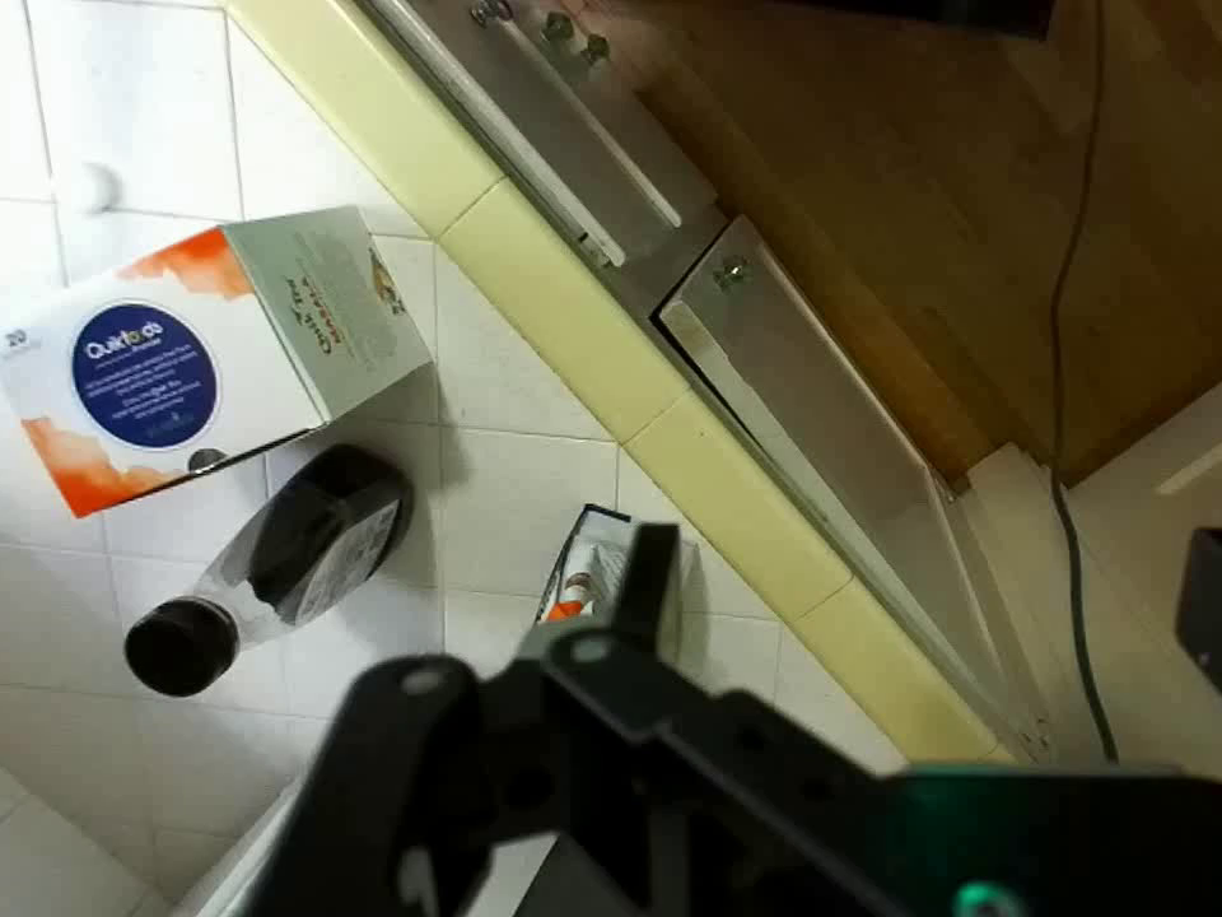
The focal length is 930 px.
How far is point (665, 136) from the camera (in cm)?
132.9
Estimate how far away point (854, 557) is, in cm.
60.6
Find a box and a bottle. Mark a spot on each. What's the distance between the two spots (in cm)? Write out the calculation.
Box: pixel (219, 345), depth ~ 41.4 cm
Bottle: pixel (321, 536), depth ~ 48.2 cm
Difference across the image ~ 9.1 cm
Depth difference = 48.2 - 41.4 = 6.8 cm
Straight-line distance = sqrt(difference across the image**2 + depth difference**2) = sqrt(9.1**2 + 6.8**2) = 11.4 cm
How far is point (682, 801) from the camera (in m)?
0.092
